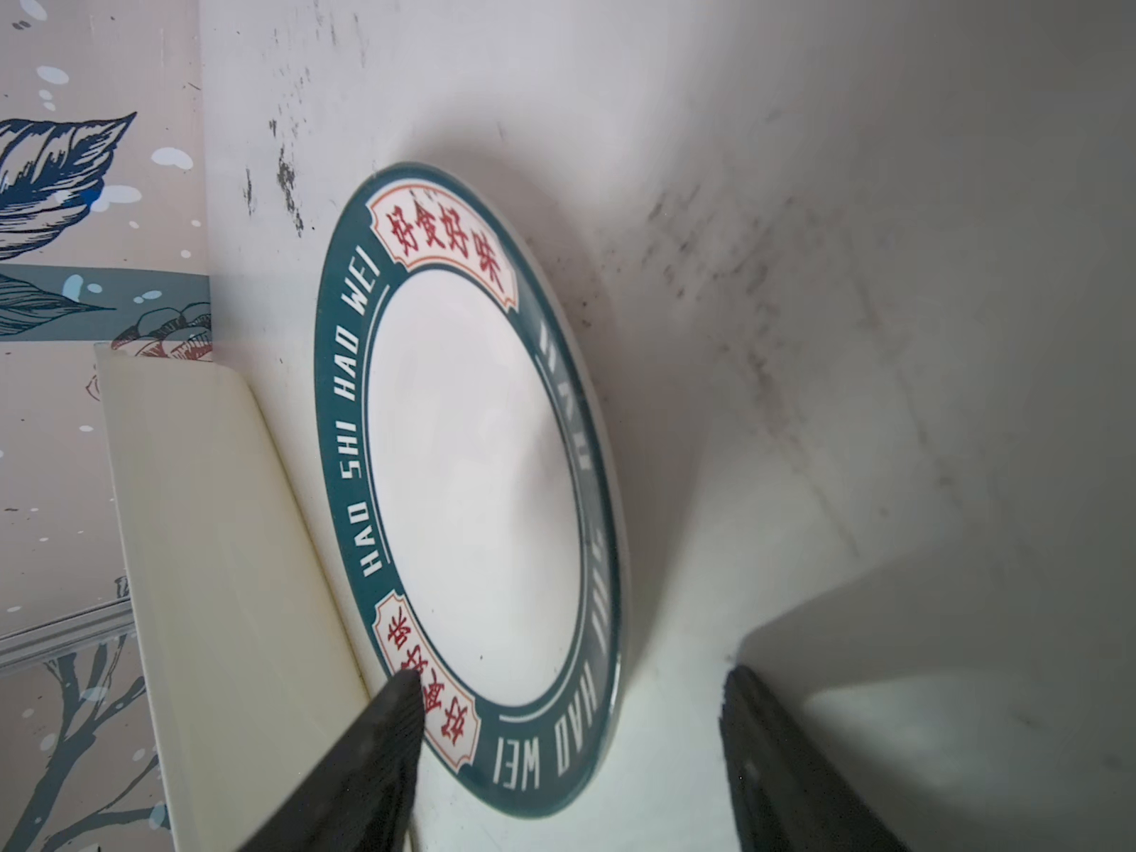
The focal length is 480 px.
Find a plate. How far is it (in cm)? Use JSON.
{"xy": [465, 463], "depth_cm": 15.8}
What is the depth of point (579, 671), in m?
0.115
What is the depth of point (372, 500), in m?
0.210
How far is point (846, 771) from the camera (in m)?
0.080
